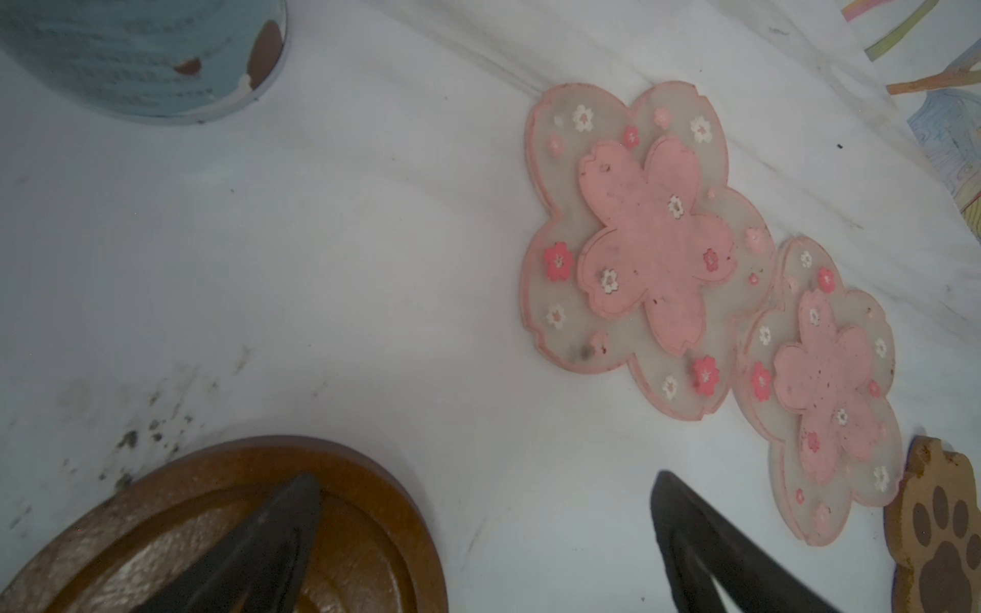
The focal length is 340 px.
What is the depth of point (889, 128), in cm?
26.4
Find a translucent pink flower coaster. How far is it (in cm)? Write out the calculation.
Position in the image: (652, 256)
Endpoints: (644, 394), (654, 87)
Size in pixels = √((654 − 644)² + (394 − 87)²) = 307 px
True size ≈ 14.3 cm
Distance from the camera = focal length × true size / size in pixels = 340 × 14.3 / 307 = 15.8 cm
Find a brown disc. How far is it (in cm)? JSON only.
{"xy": [141, 537], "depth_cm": 8.4}
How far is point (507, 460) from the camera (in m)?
0.128
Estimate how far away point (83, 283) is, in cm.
9.2
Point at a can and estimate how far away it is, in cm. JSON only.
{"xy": [151, 60], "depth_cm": 8.7}
